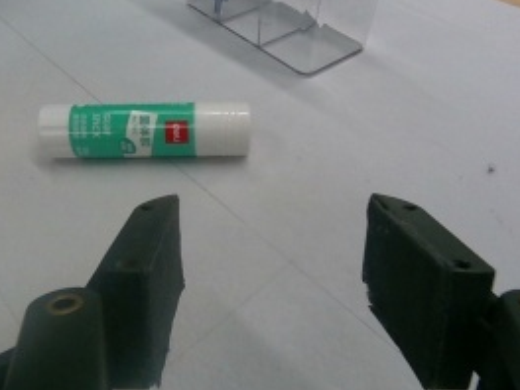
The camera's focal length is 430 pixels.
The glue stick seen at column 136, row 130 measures 0.02 m across.
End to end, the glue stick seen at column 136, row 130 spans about 0.09 m.
